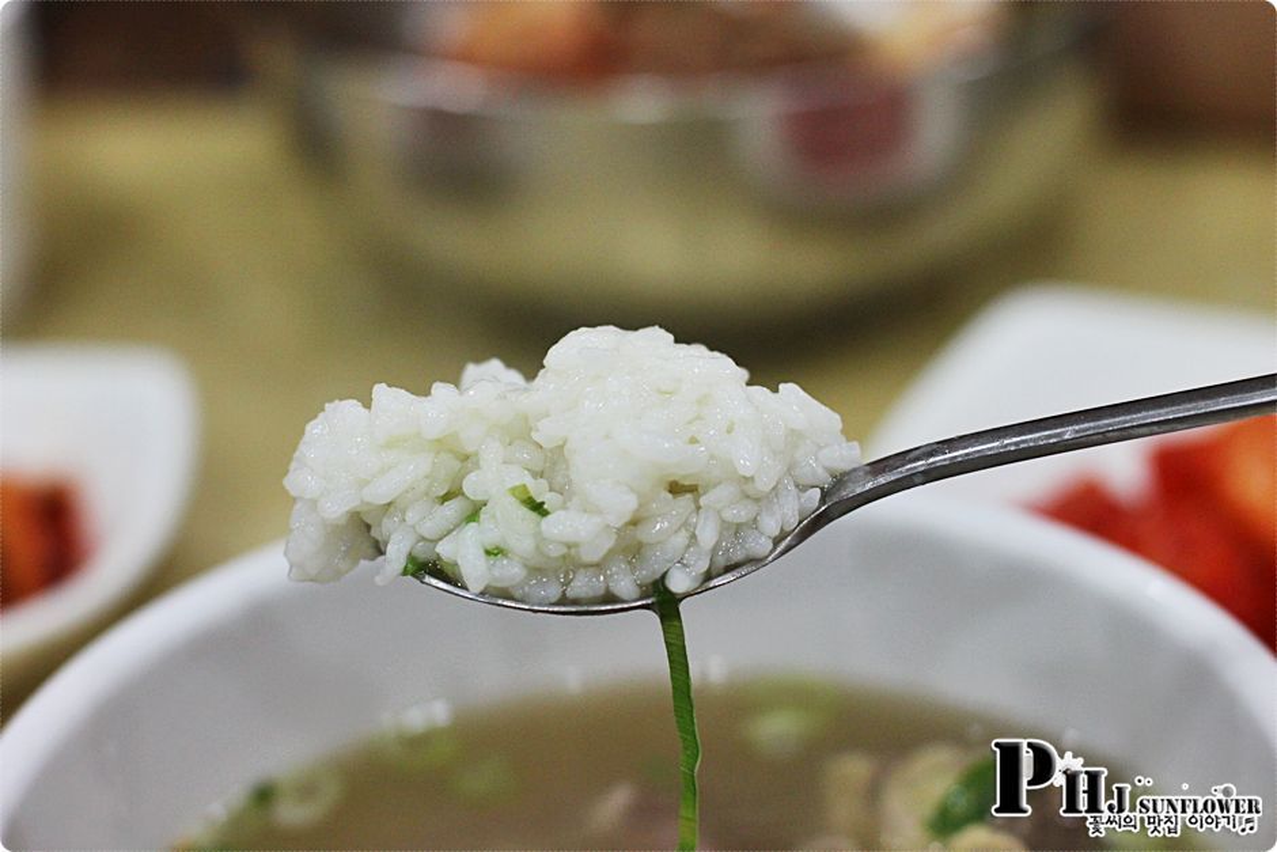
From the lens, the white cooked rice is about 11.4 in away.
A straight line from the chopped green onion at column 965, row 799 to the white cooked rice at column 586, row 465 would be 3.4 in long.
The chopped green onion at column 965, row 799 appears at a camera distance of 13.3 in.
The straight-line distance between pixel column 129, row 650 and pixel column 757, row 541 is 3.5 in.
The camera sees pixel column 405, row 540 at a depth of 11.8 in.
